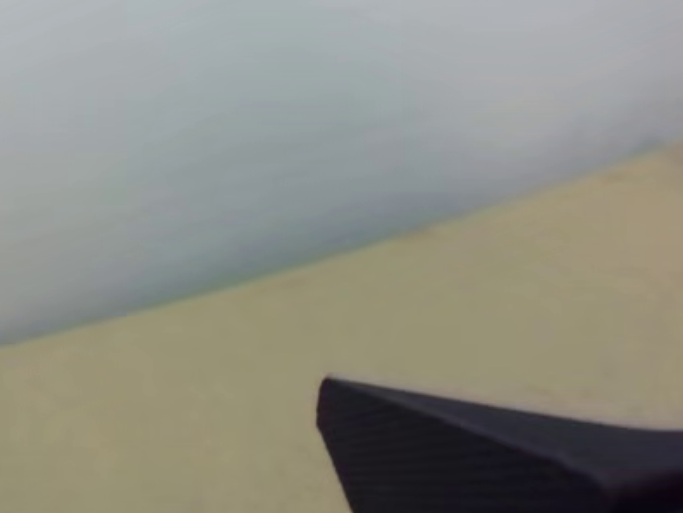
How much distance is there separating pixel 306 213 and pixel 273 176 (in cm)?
5.5

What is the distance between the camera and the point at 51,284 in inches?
20.94

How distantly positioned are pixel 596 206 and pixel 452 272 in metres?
0.220

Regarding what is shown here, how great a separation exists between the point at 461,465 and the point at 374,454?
0.93 inches

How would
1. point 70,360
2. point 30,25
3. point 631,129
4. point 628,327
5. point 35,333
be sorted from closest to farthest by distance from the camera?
1. point 628,327
2. point 70,360
3. point 30,25
4. point 35,333
5. point 631,129

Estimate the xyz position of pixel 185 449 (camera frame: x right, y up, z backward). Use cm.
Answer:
(-8.2, -10.8, -31.2)

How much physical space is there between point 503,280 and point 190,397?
259 millimetres

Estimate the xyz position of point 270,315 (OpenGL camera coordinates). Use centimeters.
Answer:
(-5.5, -4.6, -46.4)

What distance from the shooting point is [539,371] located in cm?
34.8

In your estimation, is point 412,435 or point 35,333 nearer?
point 412,435

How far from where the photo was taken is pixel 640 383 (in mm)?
317

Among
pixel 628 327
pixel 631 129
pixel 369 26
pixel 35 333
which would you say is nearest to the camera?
pixel 628 327

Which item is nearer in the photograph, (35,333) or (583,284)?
(583,284)

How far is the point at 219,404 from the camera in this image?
0.353m

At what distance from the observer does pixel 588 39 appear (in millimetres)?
800

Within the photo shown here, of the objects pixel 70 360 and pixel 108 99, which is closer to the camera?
pixel 70 360

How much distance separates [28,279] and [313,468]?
1.242ft

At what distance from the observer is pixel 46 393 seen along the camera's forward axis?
373mm

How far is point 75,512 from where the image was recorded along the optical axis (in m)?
0.261

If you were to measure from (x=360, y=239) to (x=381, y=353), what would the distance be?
0.979 feet

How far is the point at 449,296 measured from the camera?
460 mm

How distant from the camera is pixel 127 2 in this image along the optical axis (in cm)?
50.8

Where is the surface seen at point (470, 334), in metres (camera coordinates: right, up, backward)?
(0.089, -0.051, -0.399)
